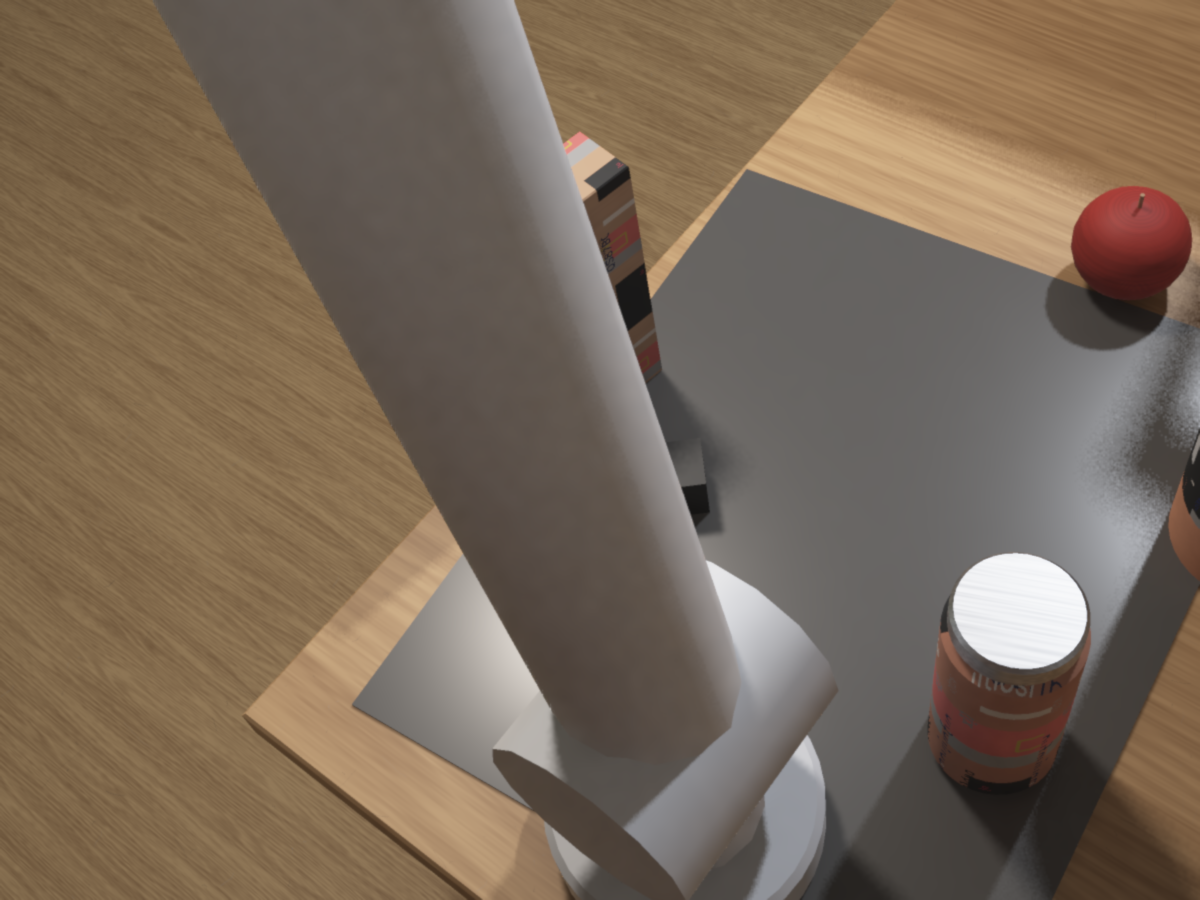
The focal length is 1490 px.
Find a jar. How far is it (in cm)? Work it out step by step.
Position in the image: (1007, 671)
Edge pixels: (936, 655), (1076, 690)
Size in pixels = √((1076 − 936)² + (690 − 655)²) = 144 px
Actual size ≈ 6.2 cm
Distance from the camera = focal length × actual size ÷ size in pixels = 1490 × 6.2 ÷ 144 = 64.2 cm
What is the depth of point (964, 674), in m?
0.656
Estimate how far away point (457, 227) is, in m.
0.384
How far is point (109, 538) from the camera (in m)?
1.835
